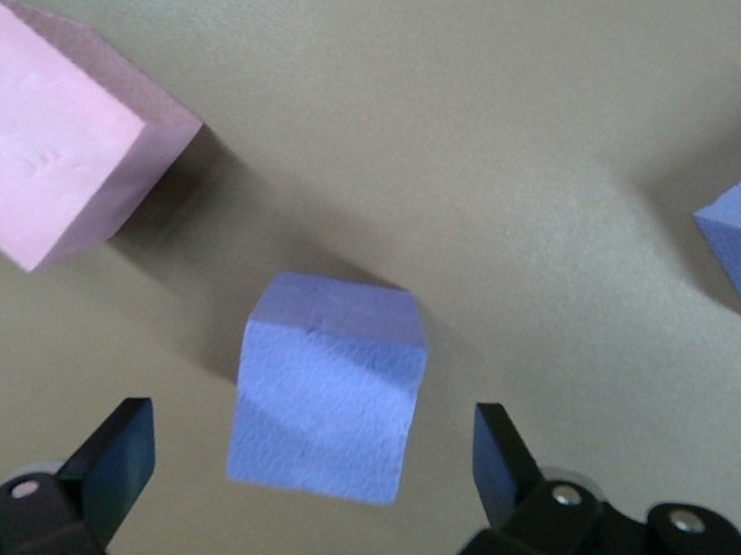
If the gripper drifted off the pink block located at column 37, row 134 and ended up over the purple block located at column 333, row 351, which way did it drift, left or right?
right
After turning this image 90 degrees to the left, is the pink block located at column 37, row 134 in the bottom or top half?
bottom
